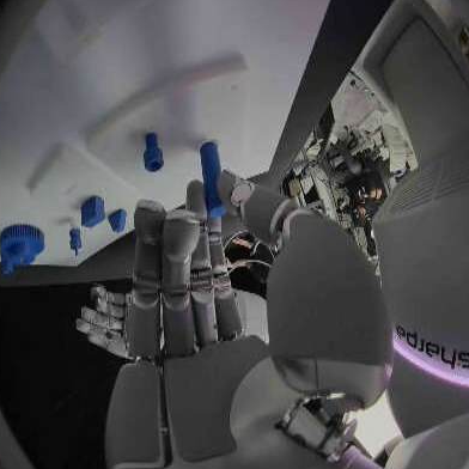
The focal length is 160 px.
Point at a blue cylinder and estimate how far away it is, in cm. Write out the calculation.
Position in the image: (153, 154)
Opposite edges: (153, 133), (153, 171)
Size in pixels = 171 − 133 = 38 px
True size ≈ 2.2 cm
Distance from the camera = focal length × true size ÷ size in pixels = 160 × 2.2 ÷ 38 = 9.3 cm
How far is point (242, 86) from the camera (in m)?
0.089
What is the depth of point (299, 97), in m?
0.123
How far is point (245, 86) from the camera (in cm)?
9.0
